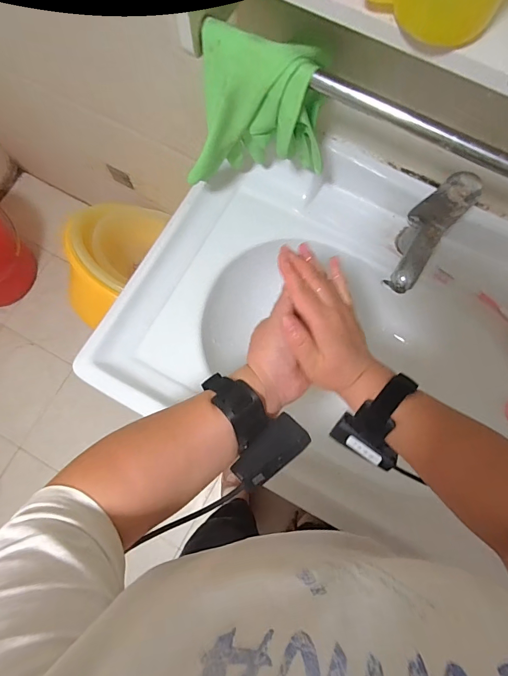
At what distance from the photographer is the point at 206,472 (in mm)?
329

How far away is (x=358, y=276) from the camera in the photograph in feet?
2.041

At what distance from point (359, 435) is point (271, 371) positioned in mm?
125

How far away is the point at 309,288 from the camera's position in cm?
38.4

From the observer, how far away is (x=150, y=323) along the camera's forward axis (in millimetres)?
563

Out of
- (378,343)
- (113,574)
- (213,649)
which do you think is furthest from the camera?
(378,343)

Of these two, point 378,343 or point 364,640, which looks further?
point 378,343

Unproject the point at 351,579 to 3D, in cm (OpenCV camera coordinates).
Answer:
(6.2, 15.3, 24.6)

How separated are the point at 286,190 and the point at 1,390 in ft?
3.980

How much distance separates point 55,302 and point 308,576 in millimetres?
1346

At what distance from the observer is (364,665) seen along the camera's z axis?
19.8 cm

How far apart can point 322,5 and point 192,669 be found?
0.431 meters

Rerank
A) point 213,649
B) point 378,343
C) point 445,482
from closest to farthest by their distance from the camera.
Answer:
point 213,649 → point 445,482 → point 378,343

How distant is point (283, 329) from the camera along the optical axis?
0.356 meters

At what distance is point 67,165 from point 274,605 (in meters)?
1.340

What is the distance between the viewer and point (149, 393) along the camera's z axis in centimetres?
53.1

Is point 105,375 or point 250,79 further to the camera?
point 105,375

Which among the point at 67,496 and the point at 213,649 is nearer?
the point at 213,649

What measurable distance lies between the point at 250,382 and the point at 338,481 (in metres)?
0.242

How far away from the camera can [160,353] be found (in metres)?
0.556

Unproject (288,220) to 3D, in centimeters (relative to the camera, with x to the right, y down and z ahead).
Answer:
(5.3, -18.5, 60.8)

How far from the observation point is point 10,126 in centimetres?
121.7

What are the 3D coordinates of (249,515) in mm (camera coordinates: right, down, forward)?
(-13, 512, 1117)
